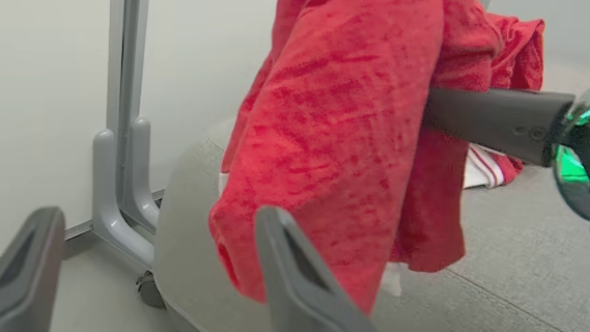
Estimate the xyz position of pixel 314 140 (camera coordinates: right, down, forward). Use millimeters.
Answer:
(6, -9, 187)

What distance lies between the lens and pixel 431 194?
232mm

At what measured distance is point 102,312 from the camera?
0.727m

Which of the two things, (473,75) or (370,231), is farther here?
(473,75)

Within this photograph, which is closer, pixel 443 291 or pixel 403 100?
pixel 403 100

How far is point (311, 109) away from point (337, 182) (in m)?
0.027

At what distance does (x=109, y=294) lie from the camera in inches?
30.20

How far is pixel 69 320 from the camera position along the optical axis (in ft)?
2.290

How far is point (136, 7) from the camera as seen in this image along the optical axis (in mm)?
709

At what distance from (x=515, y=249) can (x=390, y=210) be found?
274 millimetres

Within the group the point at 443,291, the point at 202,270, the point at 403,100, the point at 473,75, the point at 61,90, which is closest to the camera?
the point at 403,100

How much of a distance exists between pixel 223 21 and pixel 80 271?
0.496m

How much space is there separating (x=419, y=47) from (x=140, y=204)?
29.37 inches

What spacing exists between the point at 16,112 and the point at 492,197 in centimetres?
54.8

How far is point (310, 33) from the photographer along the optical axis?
19.7cm

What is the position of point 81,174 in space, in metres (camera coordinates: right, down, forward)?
(-0.329, 0.012, 0.741)

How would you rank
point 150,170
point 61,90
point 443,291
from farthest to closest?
point 150,170
point 61,90
point 443,291

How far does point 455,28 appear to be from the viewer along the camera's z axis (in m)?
0.212

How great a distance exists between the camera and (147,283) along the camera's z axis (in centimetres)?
75.8

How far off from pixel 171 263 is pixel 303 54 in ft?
1.527

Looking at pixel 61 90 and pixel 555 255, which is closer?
pixel 555 255

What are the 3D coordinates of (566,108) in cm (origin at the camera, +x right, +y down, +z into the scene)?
(8.9, -1.9, 19.3)

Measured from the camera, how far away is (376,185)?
0.638 feet
